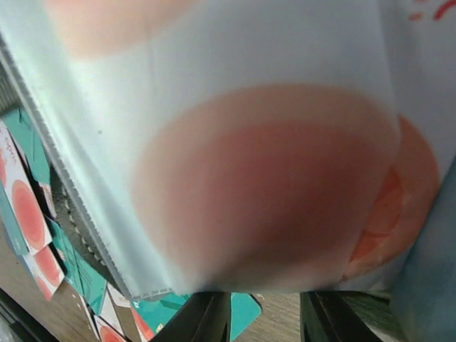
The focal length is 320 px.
how far the red circle at (27, 211) from gripper fingers 22.3 centimeters
Distance of the card at (15, 180) from the gripper fingertips? 23.2 centimeters
